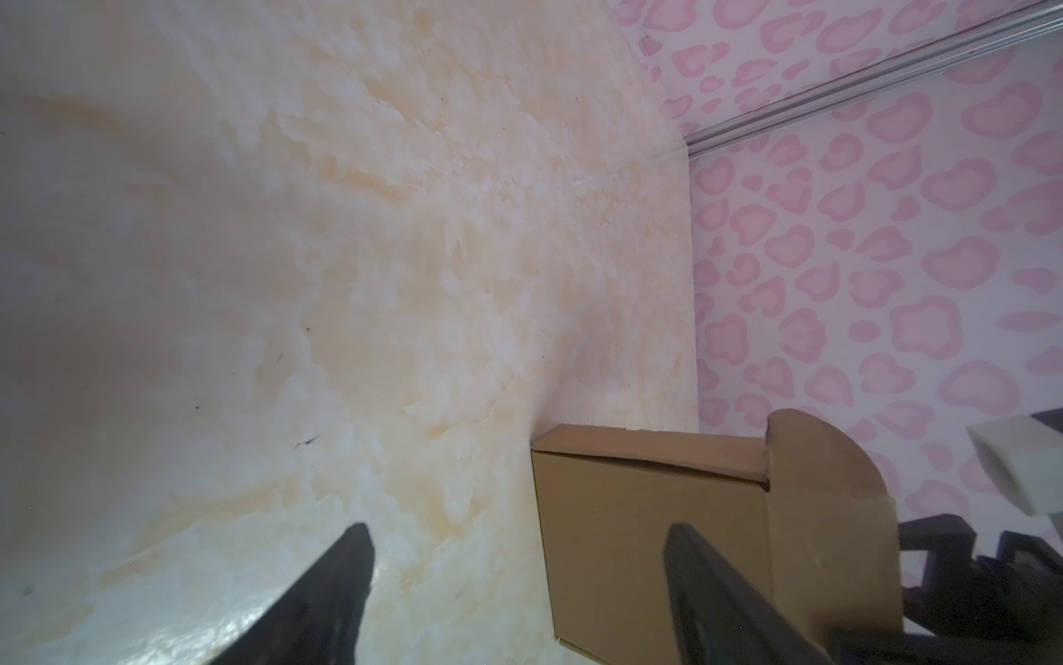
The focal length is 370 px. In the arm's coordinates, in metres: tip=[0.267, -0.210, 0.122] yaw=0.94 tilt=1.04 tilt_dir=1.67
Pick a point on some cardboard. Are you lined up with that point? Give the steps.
Cardboard: pixel (788, 502)
Spot straight below the gripper: (308, 481)
Offset right in the image ~ 0.160 m
Offset up in the image ~ -0.017 m
Image right, in the arm's axes = (cos(yaw), sin(yaw)) = (cos(0.94), sin(0.94)) = (0.590, 0.808)
Image up, in the arm's axes = (-sin(yaw), cos(yaw)) = (-0.808, 0.590)
Move = offset right * image right + offset up * image up = 0.160 * (0.590, 0.808) + (-0.017) * (-0.808, 0.590) = (0.108, 0.119) m
New position = tip + move = (0.267, -0.210) + (0.108, 0.119) = (0.375, -0.091) m
Length of the move = sqrt(0.108**2 + 0.119**2) = 0.161 m
Lined up (within 0.02 m)? 0.161 >= 0.02, so no
